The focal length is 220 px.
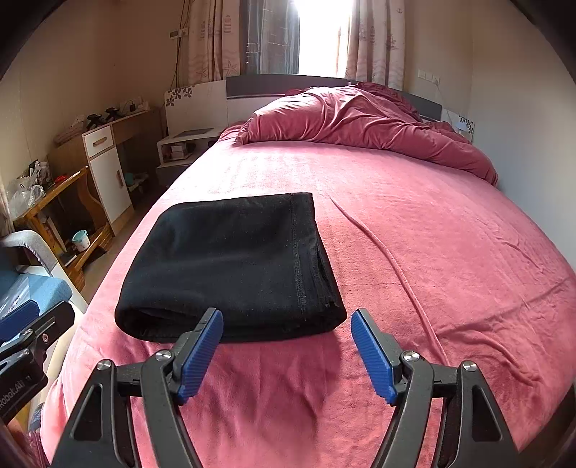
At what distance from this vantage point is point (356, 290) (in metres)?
0.309

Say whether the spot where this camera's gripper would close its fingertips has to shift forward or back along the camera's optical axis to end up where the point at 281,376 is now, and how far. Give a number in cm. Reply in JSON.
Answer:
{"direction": "forward", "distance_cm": 8.9}

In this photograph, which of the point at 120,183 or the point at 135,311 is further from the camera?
the point at 120,183

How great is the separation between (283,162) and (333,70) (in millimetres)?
1318

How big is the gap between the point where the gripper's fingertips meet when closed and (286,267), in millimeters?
124

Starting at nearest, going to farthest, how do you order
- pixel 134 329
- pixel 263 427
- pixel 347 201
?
pixel 263 427 < pixel 134 329 < pixel 347 201

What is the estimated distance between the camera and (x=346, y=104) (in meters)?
0.919

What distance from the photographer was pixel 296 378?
0.217 m

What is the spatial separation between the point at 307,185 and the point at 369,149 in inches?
23.79

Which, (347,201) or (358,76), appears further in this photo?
(358,76)

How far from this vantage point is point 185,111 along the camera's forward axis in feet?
4.588

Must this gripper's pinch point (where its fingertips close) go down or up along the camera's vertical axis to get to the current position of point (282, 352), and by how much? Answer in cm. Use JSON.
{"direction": "down", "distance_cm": 8.3}

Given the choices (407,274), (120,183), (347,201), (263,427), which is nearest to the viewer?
(263,427)

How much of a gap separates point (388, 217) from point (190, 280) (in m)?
0.423

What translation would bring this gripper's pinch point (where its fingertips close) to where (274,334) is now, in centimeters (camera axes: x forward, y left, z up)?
(11.5, 1.5, -6.1)

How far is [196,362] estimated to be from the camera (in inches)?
2.98

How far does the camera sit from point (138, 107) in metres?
1.321

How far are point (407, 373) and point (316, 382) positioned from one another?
178 mm

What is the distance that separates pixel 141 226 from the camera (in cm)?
45.2

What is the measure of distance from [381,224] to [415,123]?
41.44 inches

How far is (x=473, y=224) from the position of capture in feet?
1.545

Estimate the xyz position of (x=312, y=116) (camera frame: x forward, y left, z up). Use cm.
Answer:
(89.4, -11.9, 63.0)

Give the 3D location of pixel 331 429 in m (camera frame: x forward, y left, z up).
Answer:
(0.172, -0.046, -0.187)

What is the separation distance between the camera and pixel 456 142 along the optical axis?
2.941ft

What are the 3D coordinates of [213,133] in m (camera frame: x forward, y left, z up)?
(1.401, 0.539, 0.866)

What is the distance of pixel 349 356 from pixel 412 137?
43.87 inches

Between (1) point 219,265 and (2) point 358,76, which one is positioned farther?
(2) point 358,76
